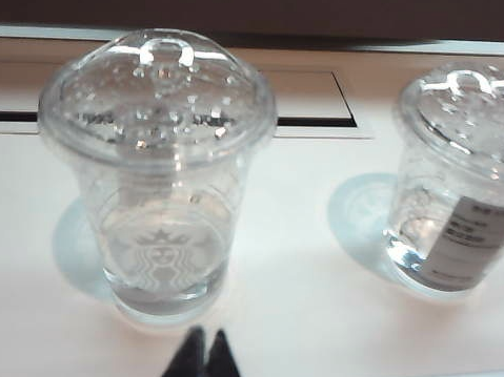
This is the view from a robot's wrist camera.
**Which piece, right or left, would the shorter labelled cup at pixel [478, 181] land in if the picture were sliced top to bottom at a point between the shorter labelled cup at pixel [478, 181] and the coffee cup at pixel [159, 172]? Answer in JSON.**
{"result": "right"}

**Which side of the coffee cup at pixel [159, 172] would I tap, right or left as seen in the image, to move it farther from the shorter labelled cup at pixel [478, 181]? Answer in JSON.**
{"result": "right"}

